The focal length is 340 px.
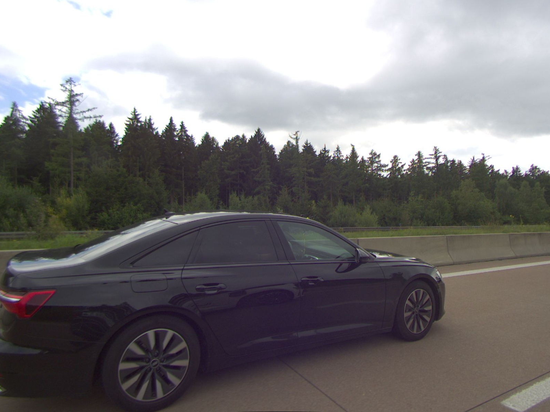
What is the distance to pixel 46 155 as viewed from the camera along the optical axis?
78.8 meters

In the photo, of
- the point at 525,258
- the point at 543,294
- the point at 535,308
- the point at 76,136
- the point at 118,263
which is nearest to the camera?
the point at 118,263

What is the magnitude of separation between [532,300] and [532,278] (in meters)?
2.53

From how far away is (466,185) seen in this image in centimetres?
7035

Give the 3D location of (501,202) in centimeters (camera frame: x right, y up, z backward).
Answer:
(5250, 68, -7764)

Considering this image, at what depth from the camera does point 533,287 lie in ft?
21.5

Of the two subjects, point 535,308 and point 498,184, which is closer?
point 535,308

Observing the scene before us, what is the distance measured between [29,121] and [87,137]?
558 inches

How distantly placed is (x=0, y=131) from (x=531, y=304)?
321 ft

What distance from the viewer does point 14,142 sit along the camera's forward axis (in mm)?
77922

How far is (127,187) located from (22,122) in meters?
60.4

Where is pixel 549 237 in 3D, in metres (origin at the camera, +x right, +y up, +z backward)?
(10.88, -1.20, -13.23)

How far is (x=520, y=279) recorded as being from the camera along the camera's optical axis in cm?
734

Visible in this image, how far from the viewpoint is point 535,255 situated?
11154 mm

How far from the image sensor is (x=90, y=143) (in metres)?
80.1

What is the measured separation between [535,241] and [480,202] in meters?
63.7

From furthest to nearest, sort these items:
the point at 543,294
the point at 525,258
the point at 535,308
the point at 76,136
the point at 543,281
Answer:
1. the point at 76,136
2. the point at 525,258
3. the point at 543,281
4. the point at 543,294
5. the point at 535,308

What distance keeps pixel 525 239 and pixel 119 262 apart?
1401 cm

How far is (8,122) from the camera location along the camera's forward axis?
7597 centimetres

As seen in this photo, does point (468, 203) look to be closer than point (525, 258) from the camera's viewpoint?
No

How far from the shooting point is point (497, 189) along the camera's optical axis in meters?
78.5

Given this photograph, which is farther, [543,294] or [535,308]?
[543,294]

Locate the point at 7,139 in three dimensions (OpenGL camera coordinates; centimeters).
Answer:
(-5859, 1402, -7535)
